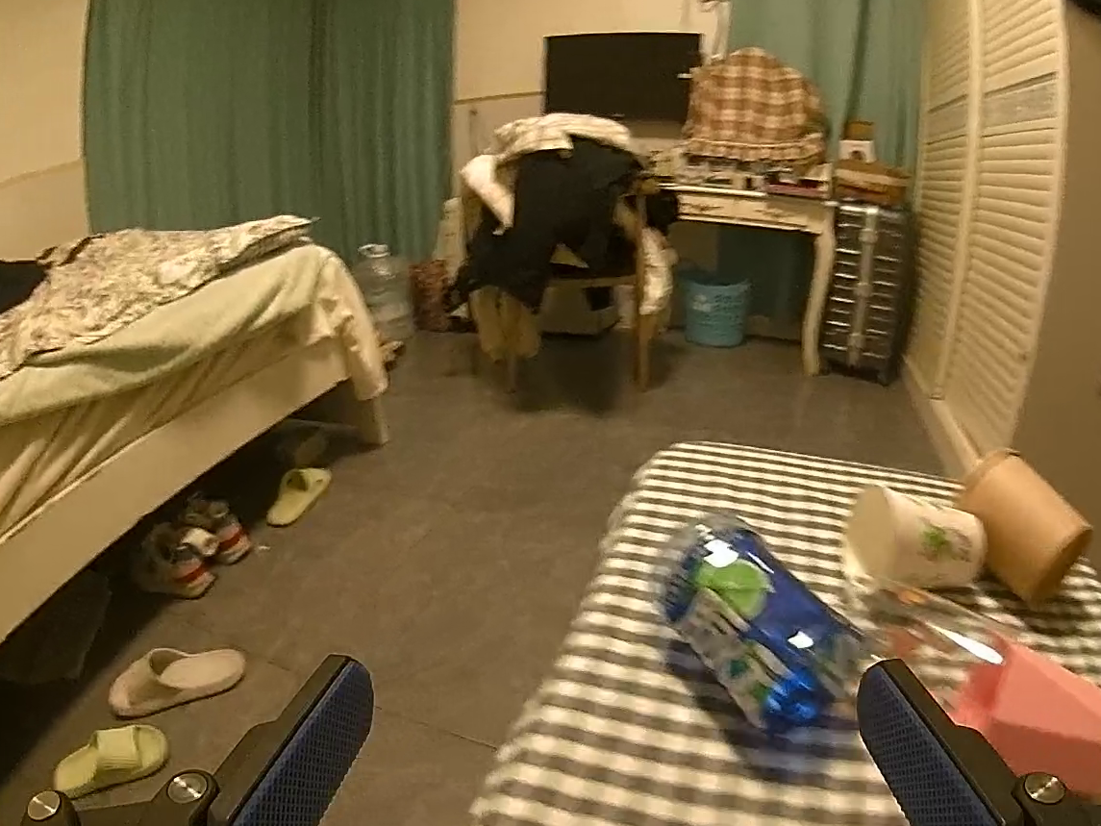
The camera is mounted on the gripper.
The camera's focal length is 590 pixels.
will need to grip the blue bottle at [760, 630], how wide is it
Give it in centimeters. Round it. 6 cm
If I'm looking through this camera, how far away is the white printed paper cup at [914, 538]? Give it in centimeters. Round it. 33 cm
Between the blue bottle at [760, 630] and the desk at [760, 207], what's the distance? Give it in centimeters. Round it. 219 cm
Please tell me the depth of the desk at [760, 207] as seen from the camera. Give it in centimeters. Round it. 204 cm
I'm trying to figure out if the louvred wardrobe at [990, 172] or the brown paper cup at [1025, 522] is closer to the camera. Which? The brown paper cup
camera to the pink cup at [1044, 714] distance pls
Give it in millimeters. 202 mm
